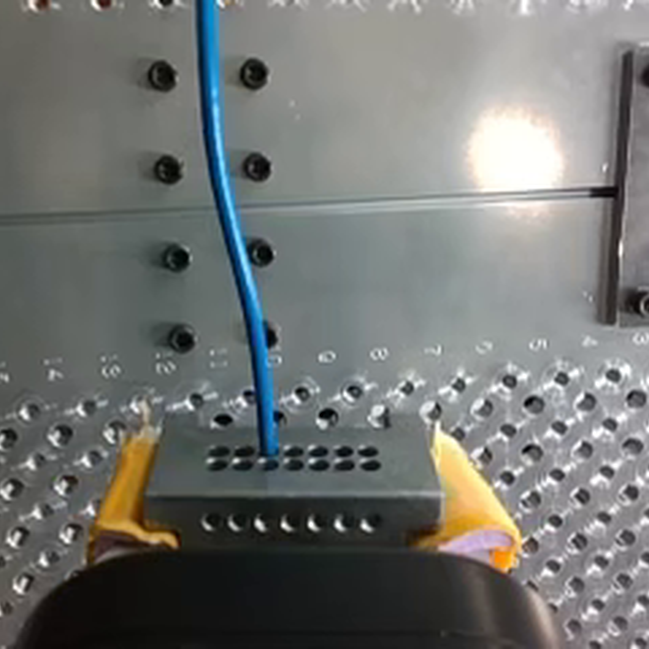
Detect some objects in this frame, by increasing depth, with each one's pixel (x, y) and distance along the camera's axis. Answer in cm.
- black socket screw: [160, 74]; 27.3 cm
- black socket screw: [252, 74]; 27.5 cm
- black socket screw: [169, 169]; 28.1 cm
- black socket screw: [255, 166]; 28.3 cm
- black socket screw: [177, 258]; 28.9 cm
- black socket screw: [260, 252]; 29.0 cm
- black socket screw: [182, 339]; 29.7 cm

